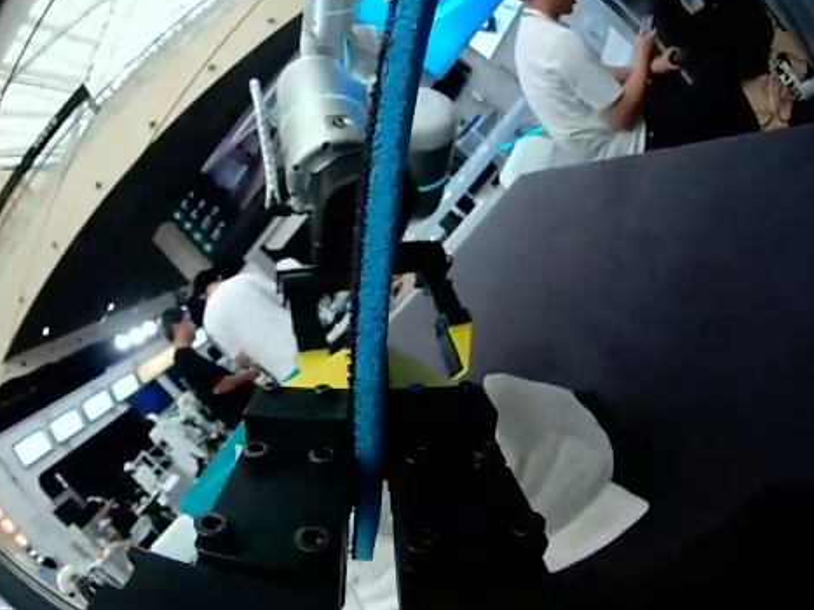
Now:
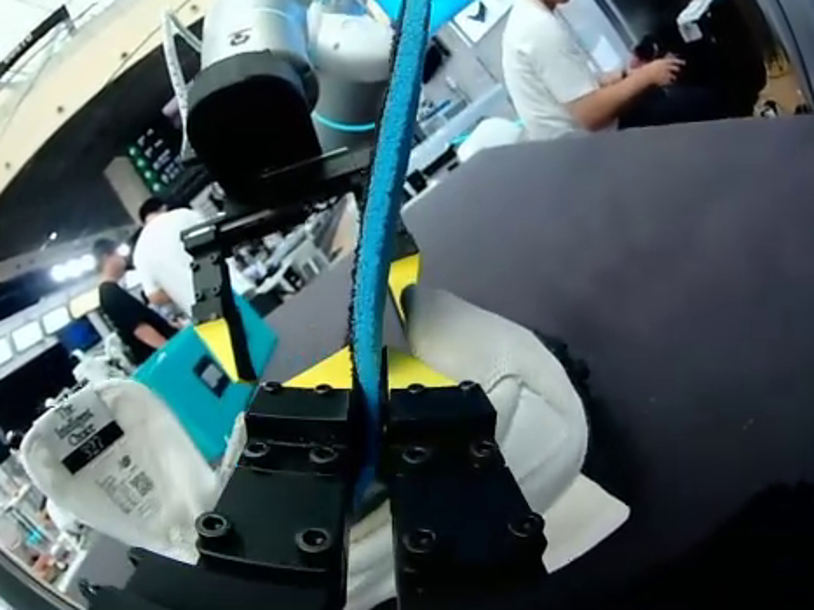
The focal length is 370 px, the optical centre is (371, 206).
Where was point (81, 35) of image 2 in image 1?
[105, 111]
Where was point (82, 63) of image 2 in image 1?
[112, 138]
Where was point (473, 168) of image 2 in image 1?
[514, 198]
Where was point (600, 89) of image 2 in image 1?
[623, 88]
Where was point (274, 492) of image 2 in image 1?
on the gripper
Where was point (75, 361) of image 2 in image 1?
[150, 424]
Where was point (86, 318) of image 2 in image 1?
[155, 382]
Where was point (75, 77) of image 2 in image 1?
[108, 152]
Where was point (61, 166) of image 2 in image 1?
[109, 239]
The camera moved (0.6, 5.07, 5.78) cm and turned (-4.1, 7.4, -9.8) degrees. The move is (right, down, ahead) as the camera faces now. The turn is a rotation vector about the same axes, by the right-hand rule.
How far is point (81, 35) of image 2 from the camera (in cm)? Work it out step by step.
Same point in image 1: (105, 111)
Lens distortion: too large to triangulate
Estimated depth ≈ 355.1 cm
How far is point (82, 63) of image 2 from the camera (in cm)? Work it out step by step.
Same point in image 1: (112, 138)
Lens distortion: too large to triangulate
Estimated depth ≈ 383.9 cm
